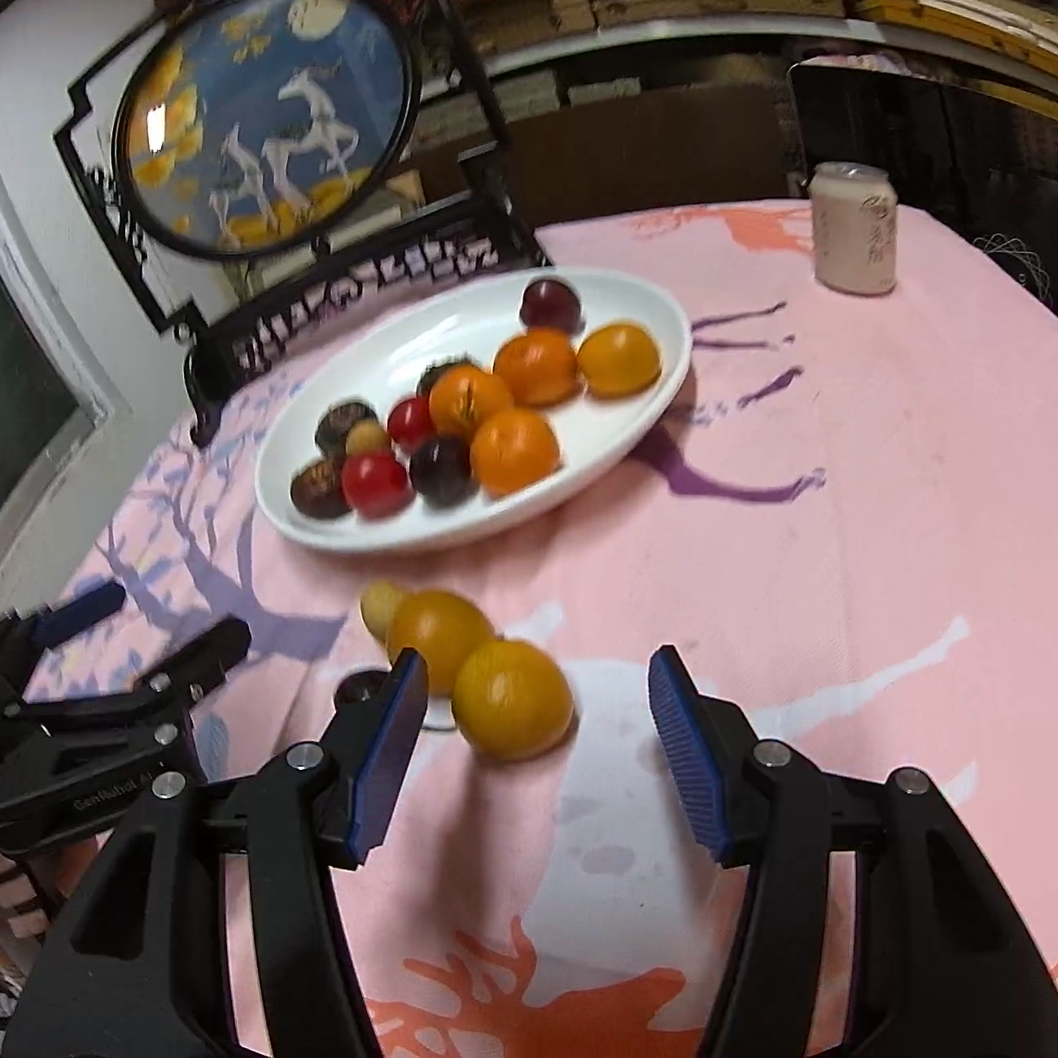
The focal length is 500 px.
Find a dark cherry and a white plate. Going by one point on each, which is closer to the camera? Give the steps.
Dark cherry: at (442, 465), depth ≈ 21.2 cm
White plate: at (469, 321), depth ≈ 34.7 cm
Comparison: 21.2 < 34.7
Closer to the camera: dark cherry
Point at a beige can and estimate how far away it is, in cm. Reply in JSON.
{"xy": [854, 200], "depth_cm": 22.3}
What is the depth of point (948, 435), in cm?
17.4
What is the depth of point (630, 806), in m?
0.131
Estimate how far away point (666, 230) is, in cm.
42.3
